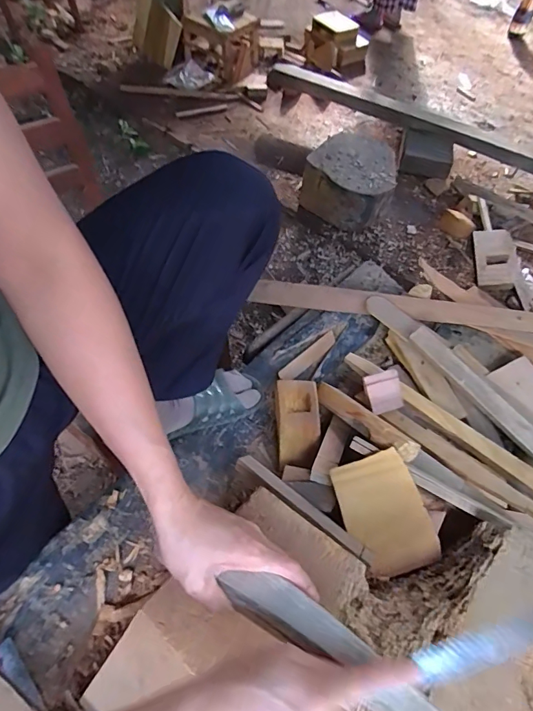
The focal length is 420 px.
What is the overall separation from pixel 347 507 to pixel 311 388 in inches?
8.01

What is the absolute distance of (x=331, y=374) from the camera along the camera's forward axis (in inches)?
29.62

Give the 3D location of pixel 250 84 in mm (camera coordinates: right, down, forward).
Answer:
(-80, -1503, 2335)

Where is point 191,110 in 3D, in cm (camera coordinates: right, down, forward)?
(-37.6, -126.8, 220.8)

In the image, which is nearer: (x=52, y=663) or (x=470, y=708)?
(x=470, y=708)

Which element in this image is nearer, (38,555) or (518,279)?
(38,555)

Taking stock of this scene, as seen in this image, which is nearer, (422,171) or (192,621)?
(192,621)

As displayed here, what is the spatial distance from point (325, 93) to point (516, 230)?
47.13 inches

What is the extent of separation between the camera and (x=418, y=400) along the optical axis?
0.67 m

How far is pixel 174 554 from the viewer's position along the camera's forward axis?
0.34 meters

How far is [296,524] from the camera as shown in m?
0.46

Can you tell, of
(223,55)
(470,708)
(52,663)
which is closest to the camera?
(470,708)

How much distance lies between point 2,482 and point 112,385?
0.13 m

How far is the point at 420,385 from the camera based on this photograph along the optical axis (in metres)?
0.70

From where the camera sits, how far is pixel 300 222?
6.039ft

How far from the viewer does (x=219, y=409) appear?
2.205 feet

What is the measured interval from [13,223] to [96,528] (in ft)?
1.58

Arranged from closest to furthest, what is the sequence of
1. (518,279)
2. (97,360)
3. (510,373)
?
1. (97,360)
2. (510,373)
3. (518,279)

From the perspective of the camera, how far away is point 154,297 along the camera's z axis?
17.66 inches

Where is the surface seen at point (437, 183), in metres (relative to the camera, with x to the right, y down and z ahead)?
(0.848, -0.848, 1.984)

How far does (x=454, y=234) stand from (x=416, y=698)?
5.970ft

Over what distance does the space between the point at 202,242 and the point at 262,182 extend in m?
0.08

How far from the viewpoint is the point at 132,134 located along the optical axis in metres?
2.07
